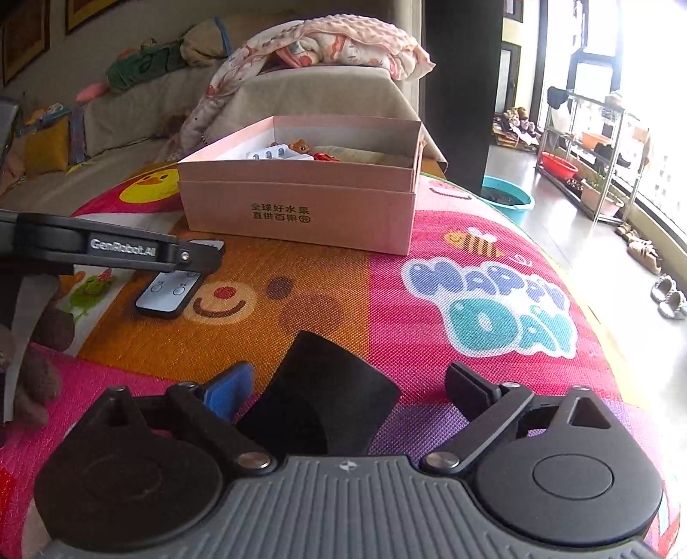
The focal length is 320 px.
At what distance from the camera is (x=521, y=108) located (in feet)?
8.698

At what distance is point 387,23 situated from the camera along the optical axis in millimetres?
428

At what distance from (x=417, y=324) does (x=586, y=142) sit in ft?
7.522

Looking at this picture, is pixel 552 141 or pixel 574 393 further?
pixel 552 141

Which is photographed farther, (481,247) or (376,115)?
(376,115)

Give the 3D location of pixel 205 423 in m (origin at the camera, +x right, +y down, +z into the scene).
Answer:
(-0.035, 0.033, 0.068)

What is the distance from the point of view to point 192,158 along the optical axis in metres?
0.245

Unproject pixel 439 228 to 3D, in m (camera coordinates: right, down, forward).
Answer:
(0.079, -0.055, 0.269)

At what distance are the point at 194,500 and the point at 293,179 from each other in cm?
21.0

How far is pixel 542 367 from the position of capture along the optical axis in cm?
15.9

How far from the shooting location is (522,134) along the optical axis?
2.572 m

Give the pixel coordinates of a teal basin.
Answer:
(506,201)

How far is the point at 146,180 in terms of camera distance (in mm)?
394

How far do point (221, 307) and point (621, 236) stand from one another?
86.28 inches

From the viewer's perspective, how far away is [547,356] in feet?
0.543

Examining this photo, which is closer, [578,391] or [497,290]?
[578,391]

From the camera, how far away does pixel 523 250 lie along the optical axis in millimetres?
263

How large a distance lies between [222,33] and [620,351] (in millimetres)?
1297
